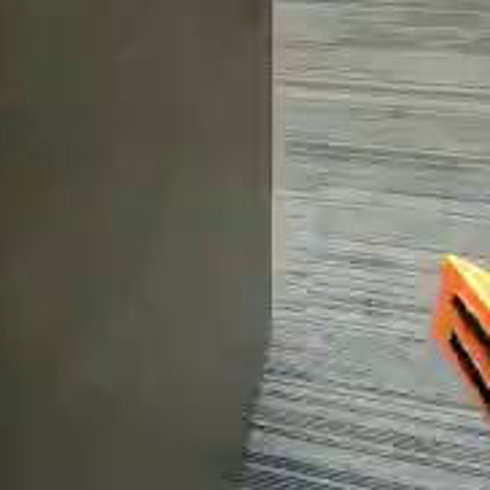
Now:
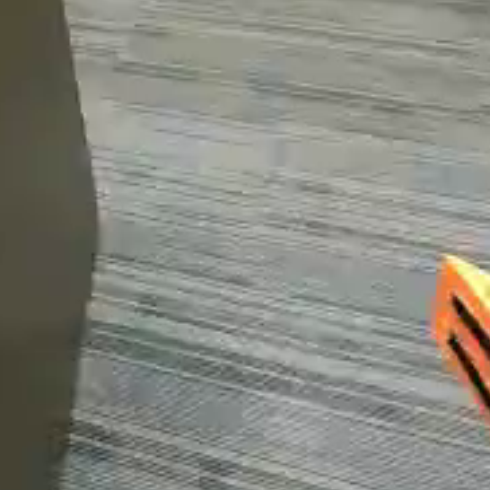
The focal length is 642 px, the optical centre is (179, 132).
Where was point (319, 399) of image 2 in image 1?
out of view
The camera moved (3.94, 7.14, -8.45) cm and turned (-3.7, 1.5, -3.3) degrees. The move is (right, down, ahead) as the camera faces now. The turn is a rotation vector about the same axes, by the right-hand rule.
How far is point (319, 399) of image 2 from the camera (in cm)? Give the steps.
In image 1: out of view, so can't triangulate
Depth by eye ~ 104.2 cm
